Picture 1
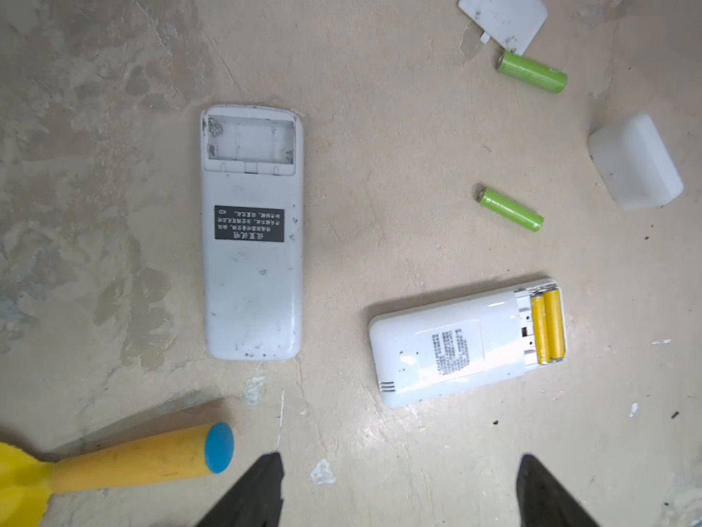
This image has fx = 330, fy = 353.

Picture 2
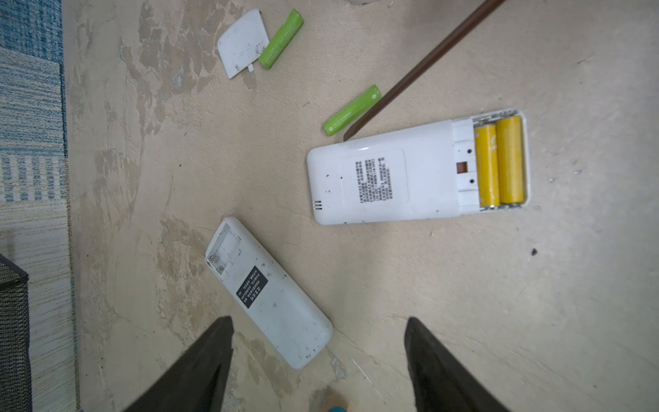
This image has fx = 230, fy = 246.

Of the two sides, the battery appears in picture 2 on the right.
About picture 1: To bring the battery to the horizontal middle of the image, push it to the left.
